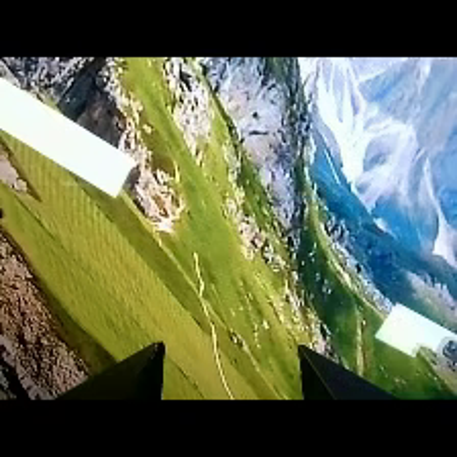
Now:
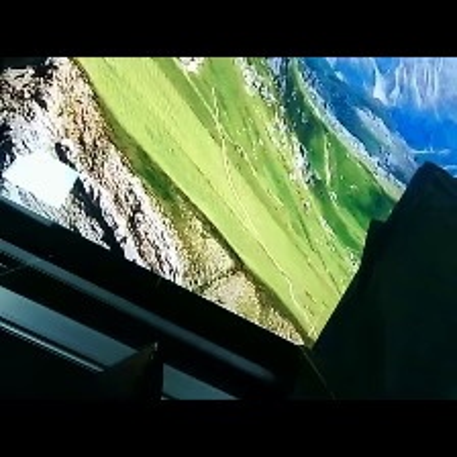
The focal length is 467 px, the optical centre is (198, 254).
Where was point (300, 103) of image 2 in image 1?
[322, 266]
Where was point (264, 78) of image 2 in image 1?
[268, 234]
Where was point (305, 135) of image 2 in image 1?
[327, 311]
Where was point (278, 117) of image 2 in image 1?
[289, 287]
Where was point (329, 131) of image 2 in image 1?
[364, 305]
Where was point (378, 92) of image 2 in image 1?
[441, 248]
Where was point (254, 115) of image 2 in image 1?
[254, 286]
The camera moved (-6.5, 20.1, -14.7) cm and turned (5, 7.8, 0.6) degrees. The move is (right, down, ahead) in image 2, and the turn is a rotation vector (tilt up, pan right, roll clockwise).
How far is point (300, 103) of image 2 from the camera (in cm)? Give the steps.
Match in image 1: (322, 266)
Lens distortion: small
Corrected for the turn = (322, 266) rotated by (-5, -7.8, -0.6) degrees = (257, 305)
Disparity in y = 305 - 103 = 202 px
Pixels from centre = 305 - 254 = 51 px
Depth = (focal length * move down - pixels from centre * move ahead) / disparity = (467 * 20.1 - 51 * (-14.7)) / 202 = (9386.7 - (-749.7)) / 202 = 10136.4 / 202 = 50.2 cm
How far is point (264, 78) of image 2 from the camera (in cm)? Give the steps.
Match in image 1: (268, 234)
Lens distortion: small
Corrected for the turn = (268, 234) rotated by (-5, -7.8, -0.6) degrees = (204, 274)
Disparity in y = 274 - 78 = 196 px
Pixels from centre = 274 - 254 = 20 px
Depth = (focal length * move down - pixels from centre * move ahead) / disparity = (467 * 20.1 - 20 * (-14.7)) / 196 = (9386.7 - (-294)) / 196 = 9680.7 / 196 = 49.4 cm
